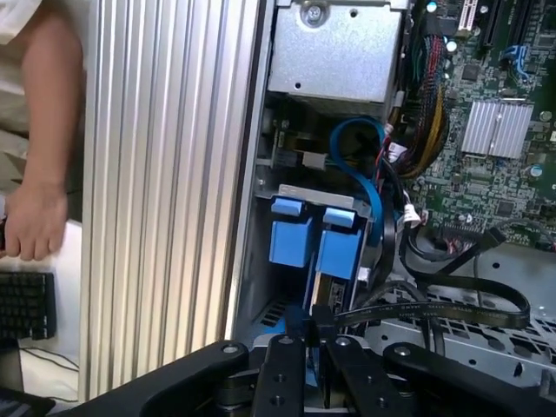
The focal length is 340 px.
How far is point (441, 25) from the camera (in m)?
0.274
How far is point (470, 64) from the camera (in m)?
0.276
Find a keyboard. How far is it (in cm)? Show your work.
Location: (27, 305)
Edges: (28, 273), (28, 336)
Apparent size = 336 - 273 = 63 px
Real size ~ 11.9 cm
Distance = focal length * real size / apparent size = 340 * 11.9 / 63 = 64.2 cm
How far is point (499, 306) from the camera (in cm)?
31.0
